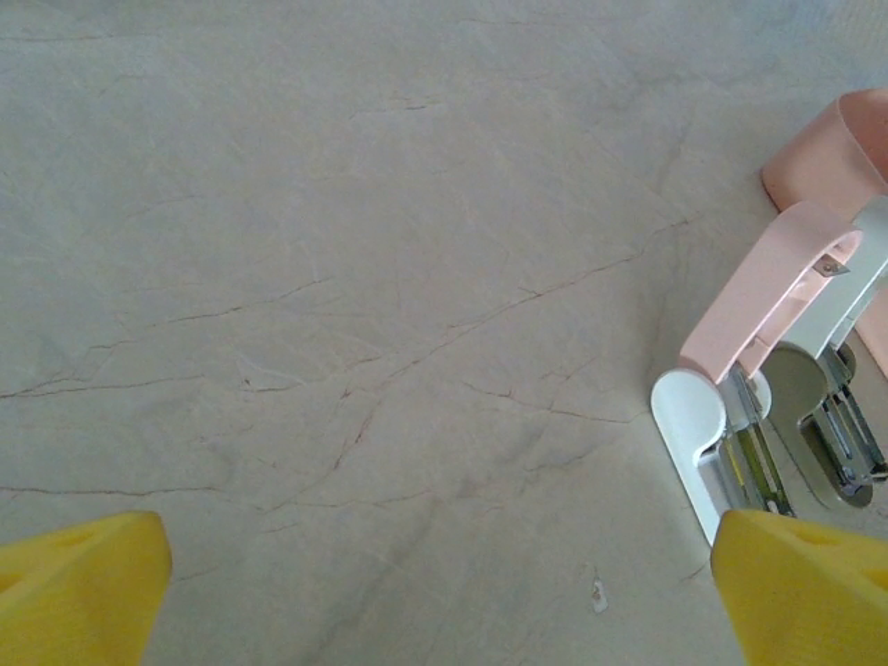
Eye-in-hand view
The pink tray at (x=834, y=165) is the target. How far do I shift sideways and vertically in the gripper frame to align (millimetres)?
Right: 178 millimeters, up: 35 millimeters.
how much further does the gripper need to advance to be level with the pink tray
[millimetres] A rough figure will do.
181 millimeters.
